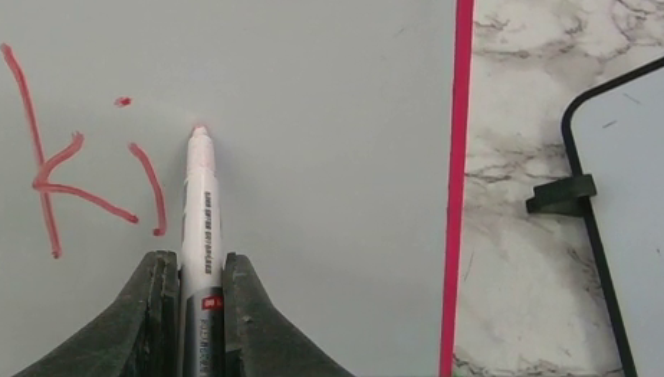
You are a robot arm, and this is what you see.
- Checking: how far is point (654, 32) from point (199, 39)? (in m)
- Around 0.410 meters.
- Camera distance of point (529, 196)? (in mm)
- Roughly 405 millimeters from the viewpoint.
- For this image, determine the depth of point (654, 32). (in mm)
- 484 millimeters.
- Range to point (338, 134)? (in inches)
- Roughly 8.2 inches from the viewpoint.
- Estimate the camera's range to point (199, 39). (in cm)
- 17.9 centimeters, roughly.
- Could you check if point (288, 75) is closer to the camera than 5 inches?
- no
